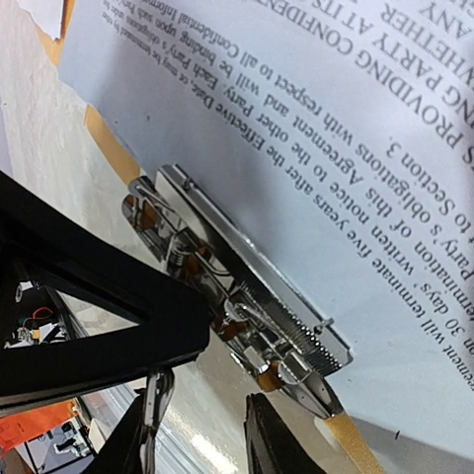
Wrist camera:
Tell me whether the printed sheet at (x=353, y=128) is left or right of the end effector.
Right.
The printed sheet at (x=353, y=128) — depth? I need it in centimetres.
Its depth is about 5.4 centimetres.
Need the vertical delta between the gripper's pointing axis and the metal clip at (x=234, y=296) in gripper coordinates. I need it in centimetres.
Around 3.5 centimetres up, I think.
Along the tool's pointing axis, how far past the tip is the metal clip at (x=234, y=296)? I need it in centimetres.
About 1.1 centimetres, forward only.
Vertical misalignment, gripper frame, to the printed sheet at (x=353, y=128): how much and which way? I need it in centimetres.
8.2 centimetres up in the tool frame.
